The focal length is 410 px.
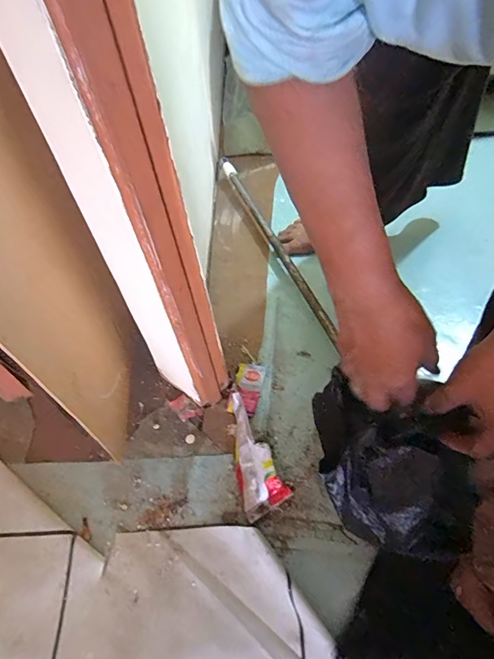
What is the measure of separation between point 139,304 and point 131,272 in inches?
2.22

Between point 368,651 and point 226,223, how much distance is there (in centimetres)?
78.7

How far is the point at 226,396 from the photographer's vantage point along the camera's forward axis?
2.170 feet

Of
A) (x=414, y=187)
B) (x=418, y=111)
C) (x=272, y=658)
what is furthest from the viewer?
(x=414, y=187)

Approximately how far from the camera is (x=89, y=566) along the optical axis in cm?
52.5

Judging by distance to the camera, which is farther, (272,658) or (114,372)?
(114,372)

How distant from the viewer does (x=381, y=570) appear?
19.65 inches

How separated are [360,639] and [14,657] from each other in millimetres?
402

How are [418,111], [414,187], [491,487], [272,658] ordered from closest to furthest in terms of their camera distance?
[272,658] → [491,487] → [418,111] → [414,187]

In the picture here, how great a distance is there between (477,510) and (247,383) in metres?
0.351

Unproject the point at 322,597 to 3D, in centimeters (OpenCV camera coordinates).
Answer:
(8.9, 31.6, 47.9)

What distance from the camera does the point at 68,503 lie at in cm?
57.9

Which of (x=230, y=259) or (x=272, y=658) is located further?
(x=230, y=259)

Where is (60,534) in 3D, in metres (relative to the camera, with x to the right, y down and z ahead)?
(-0.251, 0.275, 0.547)

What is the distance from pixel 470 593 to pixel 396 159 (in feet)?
1.860

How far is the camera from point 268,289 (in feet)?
2.609

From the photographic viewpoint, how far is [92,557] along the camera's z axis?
53.1 cm

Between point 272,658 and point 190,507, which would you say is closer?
point 272,658

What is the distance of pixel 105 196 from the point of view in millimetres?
420

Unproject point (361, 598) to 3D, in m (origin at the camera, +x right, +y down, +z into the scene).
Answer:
(0.135, 0.317, 0.479)

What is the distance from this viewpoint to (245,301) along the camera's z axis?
0.772 meters

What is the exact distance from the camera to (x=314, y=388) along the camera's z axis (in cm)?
66.3

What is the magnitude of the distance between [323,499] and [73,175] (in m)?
0.495
